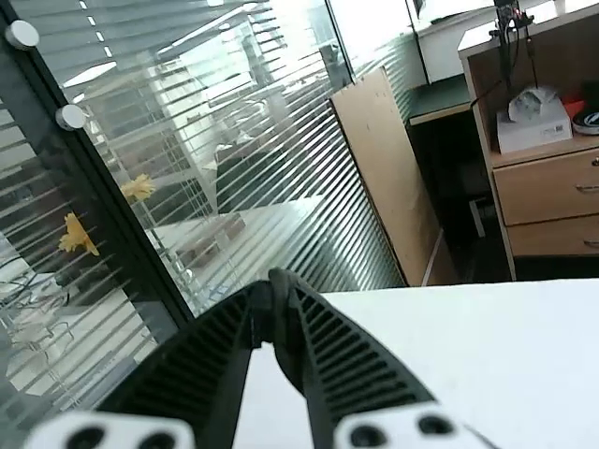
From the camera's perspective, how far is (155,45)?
853mm

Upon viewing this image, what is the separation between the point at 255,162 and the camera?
1075mm

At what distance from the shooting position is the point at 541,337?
0.488 metres

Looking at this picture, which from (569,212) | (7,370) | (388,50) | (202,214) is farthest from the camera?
(388,50)

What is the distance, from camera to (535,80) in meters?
1.589

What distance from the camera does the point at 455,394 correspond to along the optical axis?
46.8 cm

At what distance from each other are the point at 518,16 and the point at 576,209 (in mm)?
648

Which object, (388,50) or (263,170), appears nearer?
(263,170)

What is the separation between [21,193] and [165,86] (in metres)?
0.372

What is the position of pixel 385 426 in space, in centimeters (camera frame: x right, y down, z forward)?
(1.5, 3.4, 7.2)

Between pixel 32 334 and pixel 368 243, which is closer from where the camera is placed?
pixel 32 334

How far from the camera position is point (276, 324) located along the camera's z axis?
0.393 feet

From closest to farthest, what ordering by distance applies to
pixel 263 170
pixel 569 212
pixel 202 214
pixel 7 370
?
pixel 7 370 < pixel 202 214 < pixel 263 170 < pixel 569 212

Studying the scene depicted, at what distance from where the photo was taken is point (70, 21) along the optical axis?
0.702 m

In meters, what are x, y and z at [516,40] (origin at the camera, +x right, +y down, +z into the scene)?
(0.727, -0.617, 1.419)

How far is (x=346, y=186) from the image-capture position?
1.436 metres

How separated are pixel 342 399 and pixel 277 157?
109.5 cm

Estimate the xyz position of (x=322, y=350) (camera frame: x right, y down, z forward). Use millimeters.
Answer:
(5, 29, 96)

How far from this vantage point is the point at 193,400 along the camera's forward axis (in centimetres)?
8.4

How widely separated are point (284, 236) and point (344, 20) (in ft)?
3.100

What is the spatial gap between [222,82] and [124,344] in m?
0.630

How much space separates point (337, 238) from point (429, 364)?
829mm

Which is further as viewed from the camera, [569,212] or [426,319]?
[569,212]
